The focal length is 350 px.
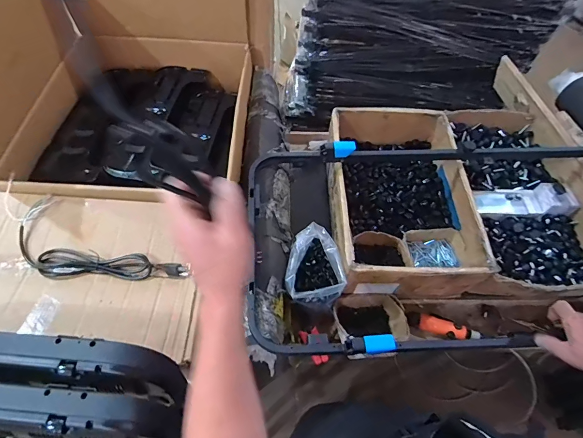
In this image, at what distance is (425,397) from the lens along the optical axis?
1420 millimetres

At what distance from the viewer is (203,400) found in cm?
37.2

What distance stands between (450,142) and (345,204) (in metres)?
0.412

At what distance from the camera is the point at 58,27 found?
97.2 centimetres

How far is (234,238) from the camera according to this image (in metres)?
0.378

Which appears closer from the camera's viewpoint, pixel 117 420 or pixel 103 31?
pixel 117 420

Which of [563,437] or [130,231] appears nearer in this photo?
[130,231]

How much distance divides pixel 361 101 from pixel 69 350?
1.792m

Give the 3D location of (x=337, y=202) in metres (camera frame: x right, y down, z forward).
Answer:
(0.119, -0.042, 0.913)

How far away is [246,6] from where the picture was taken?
3.209ft

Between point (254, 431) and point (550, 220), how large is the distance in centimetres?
99.7

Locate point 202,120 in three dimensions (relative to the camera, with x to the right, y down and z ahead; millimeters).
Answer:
(-270, -297, 1046)

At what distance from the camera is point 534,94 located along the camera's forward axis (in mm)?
1136

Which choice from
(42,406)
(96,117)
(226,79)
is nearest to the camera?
(42,406)

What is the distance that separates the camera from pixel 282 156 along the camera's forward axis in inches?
34.89

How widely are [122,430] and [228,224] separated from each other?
1.070 ft

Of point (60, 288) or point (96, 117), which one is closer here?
point (60, 288)

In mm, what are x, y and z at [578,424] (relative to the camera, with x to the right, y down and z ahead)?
(1071, 767, 1336)

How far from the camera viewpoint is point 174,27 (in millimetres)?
1042

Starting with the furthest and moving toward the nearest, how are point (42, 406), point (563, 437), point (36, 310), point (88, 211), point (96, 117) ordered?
point (563, 437), point (96, 117), point (88, 211), point (36, 310), point (42, 406)

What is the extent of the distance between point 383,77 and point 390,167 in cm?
87.5

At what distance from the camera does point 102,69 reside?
1076mm

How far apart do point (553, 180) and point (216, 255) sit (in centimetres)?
108.4
